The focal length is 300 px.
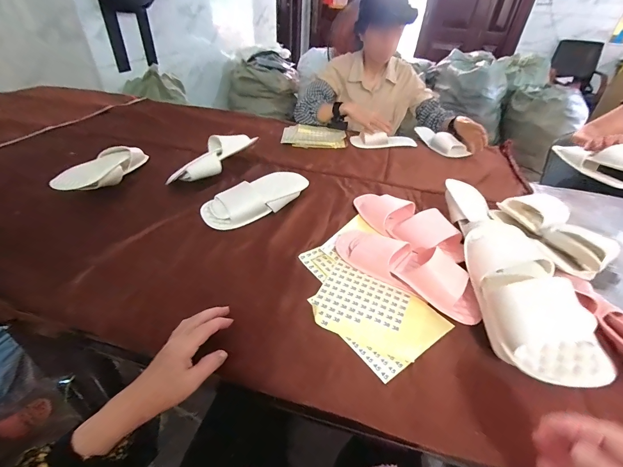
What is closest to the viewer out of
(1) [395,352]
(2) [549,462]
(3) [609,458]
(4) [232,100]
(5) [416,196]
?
(3) [609,458]

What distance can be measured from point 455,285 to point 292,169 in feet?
1.785

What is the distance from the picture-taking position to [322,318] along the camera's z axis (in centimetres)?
46.4

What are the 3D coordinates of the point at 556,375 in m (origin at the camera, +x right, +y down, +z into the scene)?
(0.278, 0.160, 0.345)

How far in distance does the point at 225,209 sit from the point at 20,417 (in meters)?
1.125

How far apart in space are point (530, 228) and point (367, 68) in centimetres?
90.1

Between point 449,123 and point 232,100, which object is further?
point 232,100

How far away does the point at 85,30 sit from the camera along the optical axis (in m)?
1.325

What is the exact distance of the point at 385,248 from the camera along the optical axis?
56.1 centimetres

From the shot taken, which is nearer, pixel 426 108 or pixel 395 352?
pixel 395 352

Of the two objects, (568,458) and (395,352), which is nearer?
(568,458)

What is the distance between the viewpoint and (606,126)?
112.2 centimetres

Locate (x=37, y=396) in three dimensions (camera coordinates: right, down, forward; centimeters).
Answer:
(-94.5, 56.1, 105.2)

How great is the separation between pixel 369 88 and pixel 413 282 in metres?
0.990

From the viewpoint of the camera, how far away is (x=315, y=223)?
2.180 ft

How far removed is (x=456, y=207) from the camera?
2.006 ft

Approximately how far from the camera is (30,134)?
1.051 metres

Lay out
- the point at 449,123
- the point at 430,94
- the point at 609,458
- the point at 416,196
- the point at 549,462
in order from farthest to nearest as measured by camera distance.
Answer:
the point at 430,94 > the point at 449,123 > the point at 416,196 > the point at 549,462 > the point at 609,458

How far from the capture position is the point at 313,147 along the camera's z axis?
1002 mm

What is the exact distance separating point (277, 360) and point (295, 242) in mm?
233

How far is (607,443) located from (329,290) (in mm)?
346

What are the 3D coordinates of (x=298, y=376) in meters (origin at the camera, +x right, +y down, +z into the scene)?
(-0.019, 0.199, 0.426)

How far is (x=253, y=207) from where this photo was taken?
636mm
